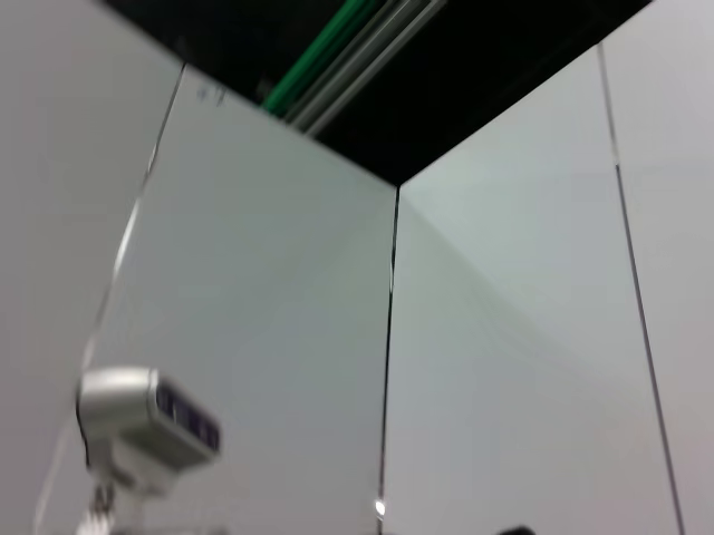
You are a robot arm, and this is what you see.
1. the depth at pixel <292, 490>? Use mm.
770 mm
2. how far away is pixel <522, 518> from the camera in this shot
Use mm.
652 mm
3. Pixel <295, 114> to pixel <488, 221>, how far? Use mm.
1652 mm
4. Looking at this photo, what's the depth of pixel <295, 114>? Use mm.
2381 mm
